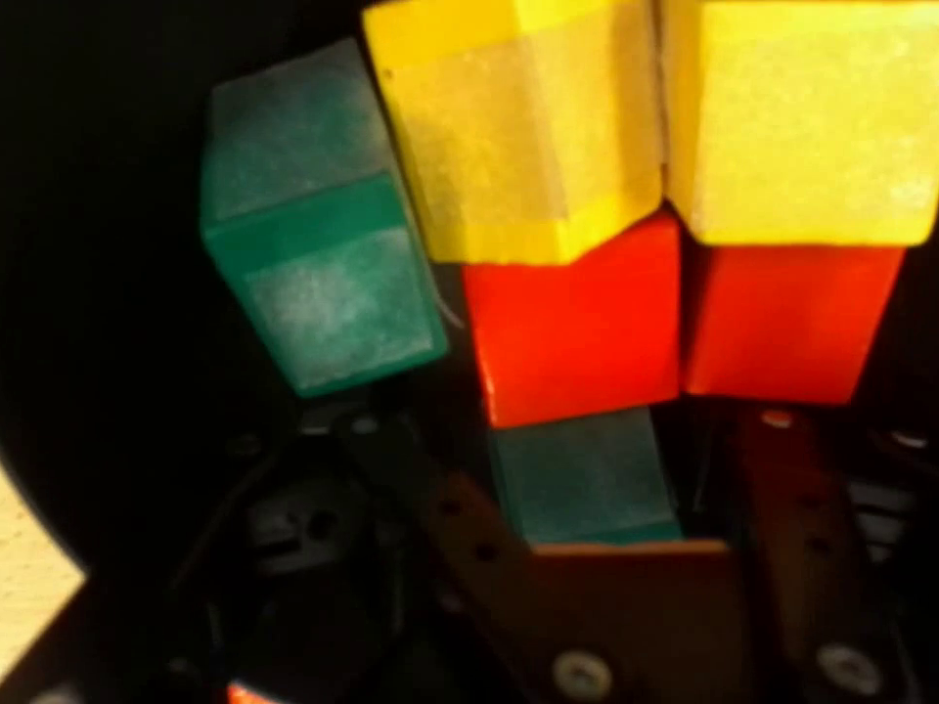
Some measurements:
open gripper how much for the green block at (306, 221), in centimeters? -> 2.7 centimeters
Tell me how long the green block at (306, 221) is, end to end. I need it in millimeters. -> 50 millimeters
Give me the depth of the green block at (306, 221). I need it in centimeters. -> 9.3 centimeters
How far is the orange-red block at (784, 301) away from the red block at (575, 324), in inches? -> 1.2 inches
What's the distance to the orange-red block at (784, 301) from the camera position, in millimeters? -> 110 millimeters
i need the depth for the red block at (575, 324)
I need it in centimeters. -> 11.8 centimeters
